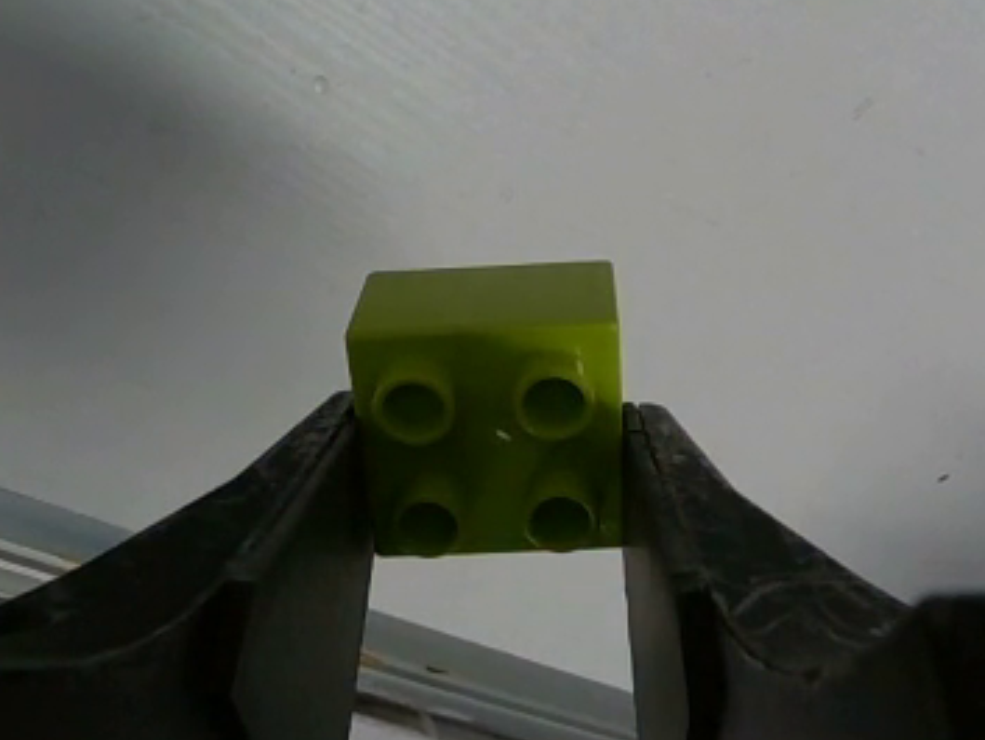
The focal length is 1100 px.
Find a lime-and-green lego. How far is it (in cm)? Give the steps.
Pixel: (484, 367)
Endpoints: (479, 268), (493, 552)
Size in the image = sqrt((493 - 479)**2 + (552 - 268)**2) = 284 px
True size ~ 3.5 cm
Depth = focal length * true size / size in the image = 1100 * 3.5 / 284 = 13.6 cm
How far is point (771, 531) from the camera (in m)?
0.096
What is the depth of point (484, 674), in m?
0.367
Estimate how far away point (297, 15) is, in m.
0.242
